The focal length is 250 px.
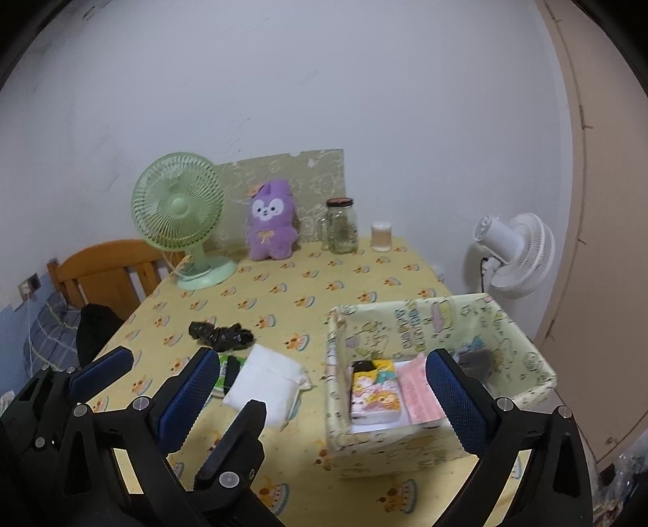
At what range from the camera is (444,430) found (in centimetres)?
12.9

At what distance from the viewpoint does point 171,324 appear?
1.422 ft

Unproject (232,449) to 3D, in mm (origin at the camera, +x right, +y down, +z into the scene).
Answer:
(-34, 65, 75)

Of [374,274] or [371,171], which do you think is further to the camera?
[371,171]

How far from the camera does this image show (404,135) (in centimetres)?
63.2

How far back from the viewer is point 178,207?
1.419 feet

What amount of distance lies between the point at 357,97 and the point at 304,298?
0.586 metres

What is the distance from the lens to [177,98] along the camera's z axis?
1.755 feet

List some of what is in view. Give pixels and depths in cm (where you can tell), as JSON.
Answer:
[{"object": "green desk fan", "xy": [182, 219], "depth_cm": 45.3}, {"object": "glass jar", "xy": [342, 225]}, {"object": "cartoon tissue pack", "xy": [375, 395], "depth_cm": 23.2}, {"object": "pink pack", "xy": [417, 393], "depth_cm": 23.4}, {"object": "wooden chair", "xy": [105, 268]}, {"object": "white floor fan", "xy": [514, 253], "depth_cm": 59.3}]

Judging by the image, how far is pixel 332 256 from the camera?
0.663m

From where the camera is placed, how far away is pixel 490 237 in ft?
1.956

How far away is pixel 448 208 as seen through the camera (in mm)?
736

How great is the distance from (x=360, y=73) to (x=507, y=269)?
74.1 centimetres

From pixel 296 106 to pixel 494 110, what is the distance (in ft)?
2.235

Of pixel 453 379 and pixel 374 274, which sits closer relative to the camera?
pixel 453 379

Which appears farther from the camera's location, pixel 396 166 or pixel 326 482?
pixel 396 166

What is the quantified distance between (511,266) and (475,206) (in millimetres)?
252

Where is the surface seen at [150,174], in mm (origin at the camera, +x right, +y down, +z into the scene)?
(-350, -214, 390)
